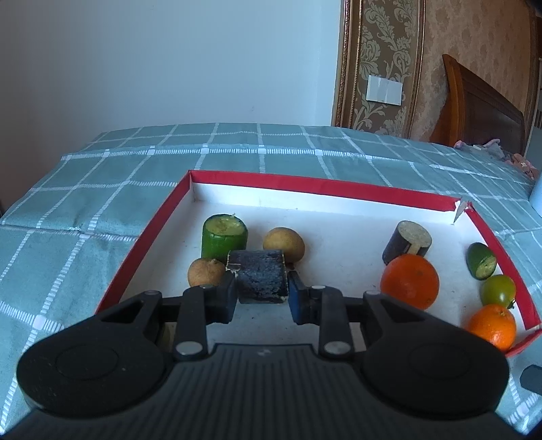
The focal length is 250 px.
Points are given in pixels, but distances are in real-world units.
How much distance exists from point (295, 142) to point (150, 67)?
1.582ft

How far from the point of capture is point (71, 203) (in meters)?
0.249

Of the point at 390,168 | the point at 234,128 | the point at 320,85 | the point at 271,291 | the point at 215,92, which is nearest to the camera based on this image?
the point at 271,291

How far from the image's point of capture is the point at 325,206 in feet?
0.812

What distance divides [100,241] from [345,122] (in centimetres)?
76.4

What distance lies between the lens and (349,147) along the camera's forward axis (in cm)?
43.6

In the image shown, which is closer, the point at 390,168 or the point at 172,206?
the point at 172,206

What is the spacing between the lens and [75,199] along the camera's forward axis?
25.6 centimetres

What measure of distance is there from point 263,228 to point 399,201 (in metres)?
0.148

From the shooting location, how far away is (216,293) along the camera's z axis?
0.101 metres

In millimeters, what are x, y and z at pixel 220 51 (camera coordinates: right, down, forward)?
(-122, -458, 601)

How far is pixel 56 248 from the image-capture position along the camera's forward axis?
183mm

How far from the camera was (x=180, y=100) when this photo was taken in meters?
0.648

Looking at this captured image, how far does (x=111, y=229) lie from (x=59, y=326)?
0.113 m

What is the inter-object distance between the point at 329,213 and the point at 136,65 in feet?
2.160

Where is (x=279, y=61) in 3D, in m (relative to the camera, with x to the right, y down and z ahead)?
(0.049, -0.461, 0.663)

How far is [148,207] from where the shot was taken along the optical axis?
0.249 metres

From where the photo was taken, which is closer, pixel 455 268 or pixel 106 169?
pixel 455 268

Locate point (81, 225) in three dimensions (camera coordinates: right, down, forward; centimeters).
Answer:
(-19.0, 1.2, 21.4)

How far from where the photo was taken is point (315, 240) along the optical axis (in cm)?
21.4

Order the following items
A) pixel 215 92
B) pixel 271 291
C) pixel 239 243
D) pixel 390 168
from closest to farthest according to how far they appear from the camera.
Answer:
pixel 271 291 < pixel 239 243 < pixel 390 168 < pixel 215 92

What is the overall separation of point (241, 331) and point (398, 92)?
0.939m
